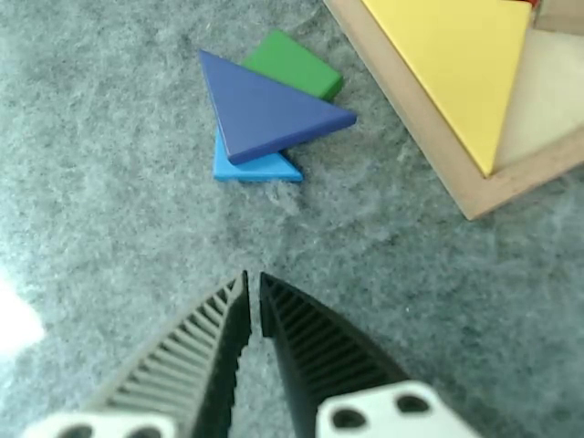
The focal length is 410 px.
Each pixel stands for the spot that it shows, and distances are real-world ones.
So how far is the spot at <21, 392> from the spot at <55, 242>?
About 2.3 inches

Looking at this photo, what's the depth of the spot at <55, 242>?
About 6.6 inches

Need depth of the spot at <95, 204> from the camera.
About 6.7 inches

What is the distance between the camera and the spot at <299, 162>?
About 6.1 inches

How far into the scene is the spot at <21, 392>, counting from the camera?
About 6.3 inches

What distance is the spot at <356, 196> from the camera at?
About 5.9 inches

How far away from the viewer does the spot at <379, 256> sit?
About 5.7 inches

